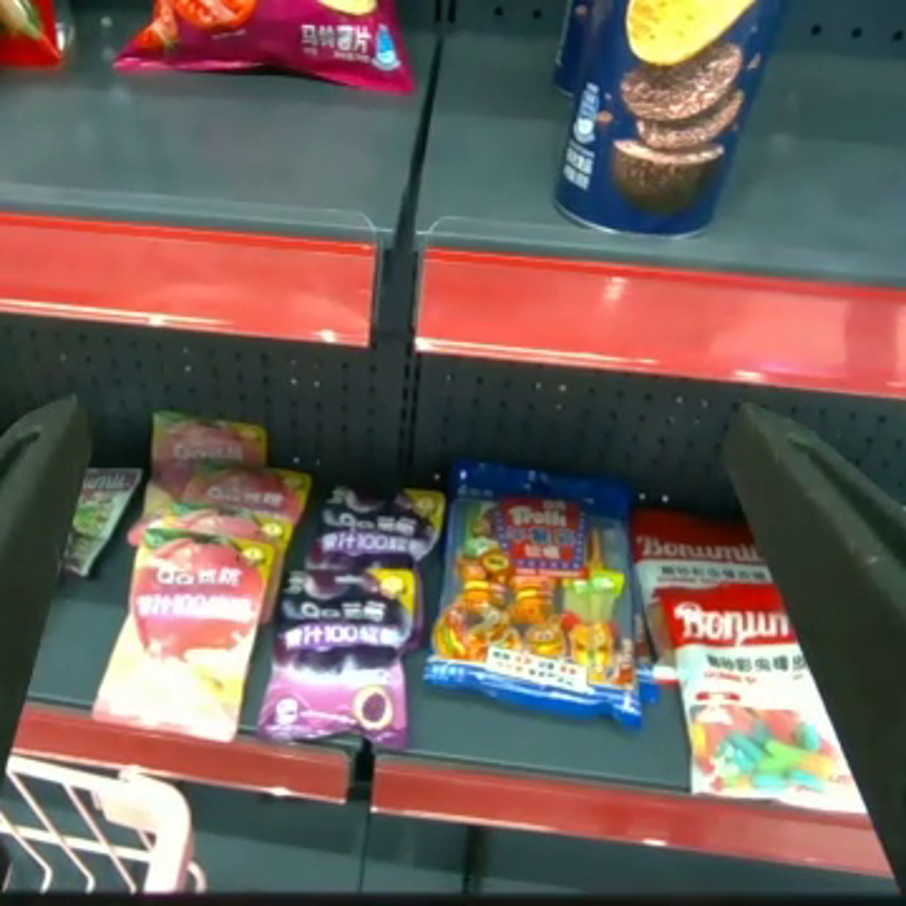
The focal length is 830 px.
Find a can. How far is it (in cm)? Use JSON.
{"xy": [673, 61], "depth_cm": 28.6}
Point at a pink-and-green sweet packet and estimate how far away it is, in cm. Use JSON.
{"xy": [333, 39], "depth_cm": 43.9}
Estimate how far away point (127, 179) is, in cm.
35.3
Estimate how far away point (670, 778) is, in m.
0.588
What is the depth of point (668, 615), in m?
0.645
